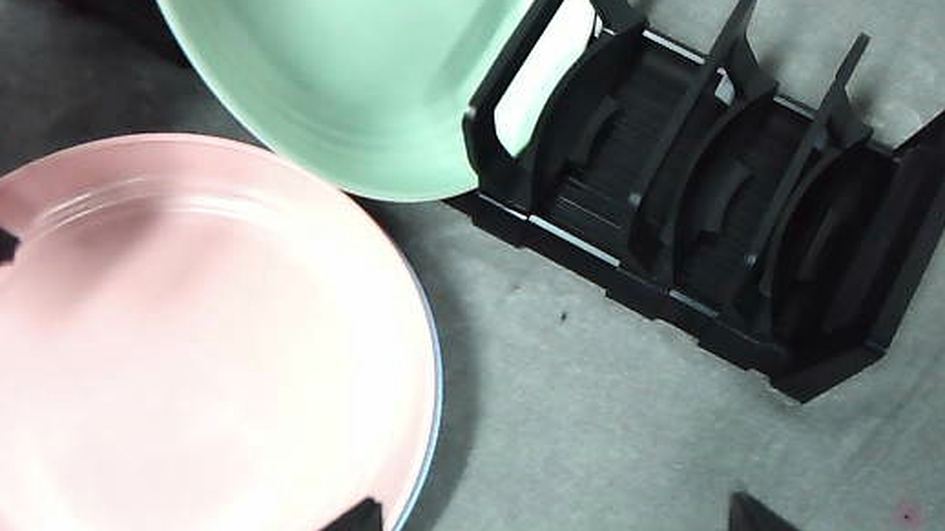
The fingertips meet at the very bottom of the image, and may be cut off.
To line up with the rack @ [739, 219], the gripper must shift right.
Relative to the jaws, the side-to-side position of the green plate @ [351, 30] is eight centimetres to the left.
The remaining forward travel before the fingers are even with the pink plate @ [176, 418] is eighteen centimetres.
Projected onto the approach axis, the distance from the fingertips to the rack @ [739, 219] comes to twenty-four centimetres.
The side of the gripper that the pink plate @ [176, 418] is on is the left.
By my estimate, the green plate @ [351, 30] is thirty-one centimetres from the camera.
